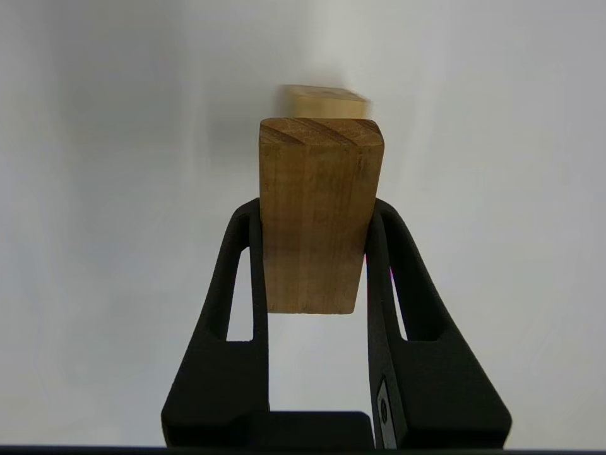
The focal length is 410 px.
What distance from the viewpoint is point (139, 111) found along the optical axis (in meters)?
0.207

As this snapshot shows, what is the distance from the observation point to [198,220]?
0.241 m

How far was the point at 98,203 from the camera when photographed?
8.71 inches

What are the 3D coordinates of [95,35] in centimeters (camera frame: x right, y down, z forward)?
(-10.0, -9.2, 18.8)

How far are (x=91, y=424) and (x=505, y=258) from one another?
332mm

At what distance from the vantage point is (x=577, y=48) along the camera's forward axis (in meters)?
0.257

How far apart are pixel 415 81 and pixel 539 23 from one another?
0.079 meters

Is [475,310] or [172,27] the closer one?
[172,27]

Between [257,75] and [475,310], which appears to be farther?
[475,310]

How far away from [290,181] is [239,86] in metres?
0.119

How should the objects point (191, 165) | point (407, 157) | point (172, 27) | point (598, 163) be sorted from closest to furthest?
1. point (172, 27)
2. point (191, 165)
3. point (407, 157)
4. point (598, 163)

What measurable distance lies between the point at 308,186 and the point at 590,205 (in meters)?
0.285

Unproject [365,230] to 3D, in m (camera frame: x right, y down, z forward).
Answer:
(0.019, 0.001, 0.130)

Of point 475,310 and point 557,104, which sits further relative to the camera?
point 475,310

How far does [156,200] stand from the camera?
229mm

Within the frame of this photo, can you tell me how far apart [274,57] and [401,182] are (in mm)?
111

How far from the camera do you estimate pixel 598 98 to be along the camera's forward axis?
276 mm

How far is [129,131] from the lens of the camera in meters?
0.210

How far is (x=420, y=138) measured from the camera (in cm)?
25.7

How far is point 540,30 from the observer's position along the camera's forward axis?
9.71 inches

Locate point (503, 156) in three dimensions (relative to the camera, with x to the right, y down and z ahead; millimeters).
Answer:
(130, -47, 277)

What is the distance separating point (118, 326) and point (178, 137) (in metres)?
0.131

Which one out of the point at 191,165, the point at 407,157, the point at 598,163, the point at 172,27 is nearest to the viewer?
the point at 172,27
